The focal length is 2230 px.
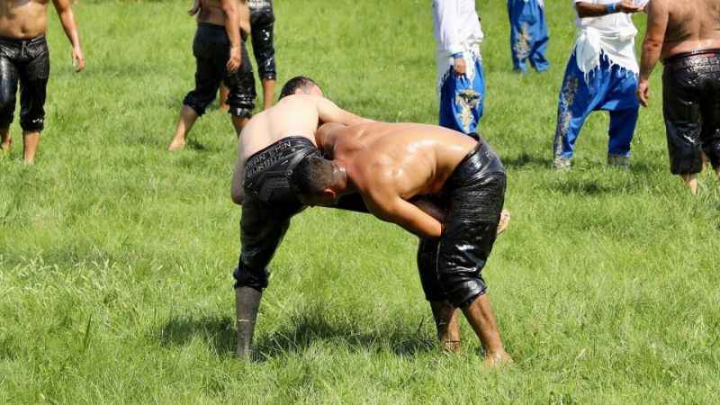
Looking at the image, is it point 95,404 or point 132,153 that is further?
point 132,153

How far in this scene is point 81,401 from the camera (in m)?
9.08

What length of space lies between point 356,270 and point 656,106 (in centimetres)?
1325

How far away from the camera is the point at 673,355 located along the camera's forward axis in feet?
31.8

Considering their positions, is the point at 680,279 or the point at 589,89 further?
the point at 589,89

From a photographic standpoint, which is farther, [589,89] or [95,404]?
[589,89]

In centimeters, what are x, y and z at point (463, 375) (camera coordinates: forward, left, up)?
(920, -42, -71)

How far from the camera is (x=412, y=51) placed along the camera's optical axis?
34500 mm

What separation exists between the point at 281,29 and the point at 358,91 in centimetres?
950

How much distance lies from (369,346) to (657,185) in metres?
6.93

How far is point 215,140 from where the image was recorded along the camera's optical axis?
68.6 feet

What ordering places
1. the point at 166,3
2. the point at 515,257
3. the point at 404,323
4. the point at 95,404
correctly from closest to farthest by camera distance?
1. the point at 95,404
2. the point at 404,323
3. the point at 515,257
4. the point at 166,3

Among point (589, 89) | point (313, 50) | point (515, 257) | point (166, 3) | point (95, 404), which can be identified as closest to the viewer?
point (95, 404)

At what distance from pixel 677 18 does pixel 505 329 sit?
5.39m

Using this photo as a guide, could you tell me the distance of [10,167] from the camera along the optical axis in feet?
57.7

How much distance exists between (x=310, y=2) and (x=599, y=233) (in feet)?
88.9

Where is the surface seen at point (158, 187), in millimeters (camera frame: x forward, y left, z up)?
(16891, 1522, 112)

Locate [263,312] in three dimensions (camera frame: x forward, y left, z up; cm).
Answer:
(1146, 50, -57)

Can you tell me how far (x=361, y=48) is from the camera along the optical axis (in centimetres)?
3469

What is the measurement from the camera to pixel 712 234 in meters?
14.0

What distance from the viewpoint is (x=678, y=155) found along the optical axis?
15.8 m

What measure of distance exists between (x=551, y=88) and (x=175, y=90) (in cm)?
484

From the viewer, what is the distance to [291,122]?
397 inches
